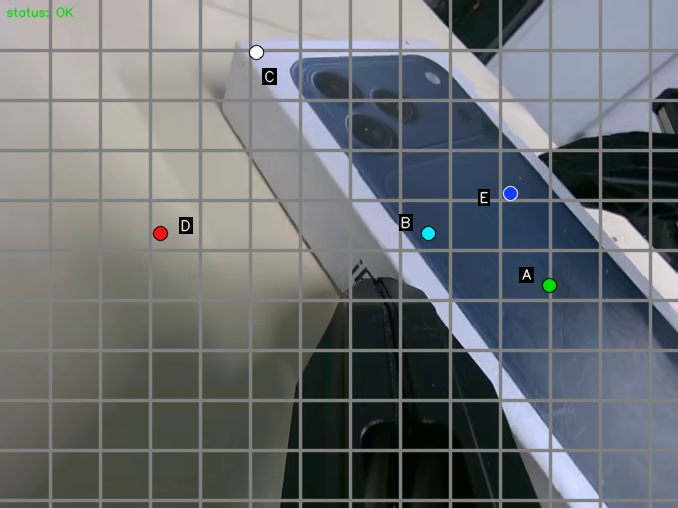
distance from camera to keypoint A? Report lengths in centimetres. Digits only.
12.2
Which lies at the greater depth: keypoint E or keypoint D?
keypoint E
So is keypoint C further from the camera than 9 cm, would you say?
yes
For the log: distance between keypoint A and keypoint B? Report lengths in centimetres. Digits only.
4.3
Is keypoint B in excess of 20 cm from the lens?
no
